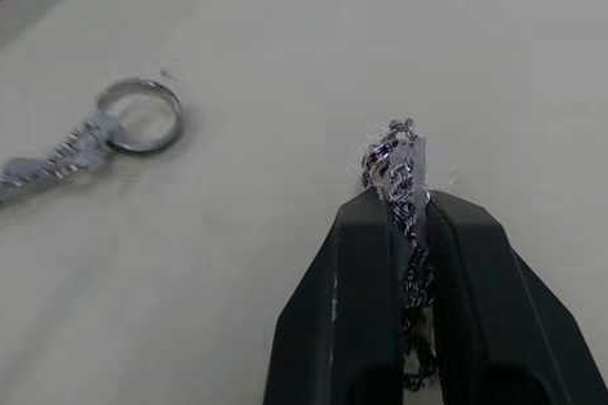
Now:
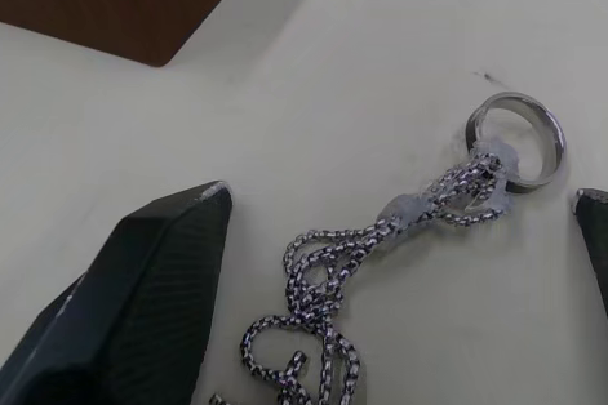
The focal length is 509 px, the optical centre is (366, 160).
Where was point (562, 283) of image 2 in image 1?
[145, 221]
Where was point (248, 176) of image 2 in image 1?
out of view
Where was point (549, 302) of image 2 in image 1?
[128, 235]
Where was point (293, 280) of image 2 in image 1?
out of view
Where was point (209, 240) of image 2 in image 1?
on the gripper
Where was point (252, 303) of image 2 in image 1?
out of view
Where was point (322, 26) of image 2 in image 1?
[42, 37]
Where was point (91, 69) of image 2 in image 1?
out of view
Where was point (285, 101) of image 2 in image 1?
out of view
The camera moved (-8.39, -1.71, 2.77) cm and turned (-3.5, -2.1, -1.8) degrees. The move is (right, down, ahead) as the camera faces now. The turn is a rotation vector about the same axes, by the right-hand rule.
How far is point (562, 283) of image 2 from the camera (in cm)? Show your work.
Match in image 1: (145, 221)
Lens distortion: small
Corrected for the turn = (145, 221) rotated by (3.5, 2.1, 1.8) degrees = (167, 182)
Parallax in x = 167 - 562 = -395 px
Pixels from centre = 167 - 366 = -199 px
Depth = (focal length · move right - pixels from centre · move ahead) / parallax = (509 · (-8.39) - (-199) · 2.77) / (-395) = (-4270.51 - (-551.23)) / (-395) = -3719.28 / (-395) = 9.4 cm
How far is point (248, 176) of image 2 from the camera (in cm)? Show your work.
Match in image 1: out of view, so can't triangulate
Depth by eye ≈ 10.5 cm
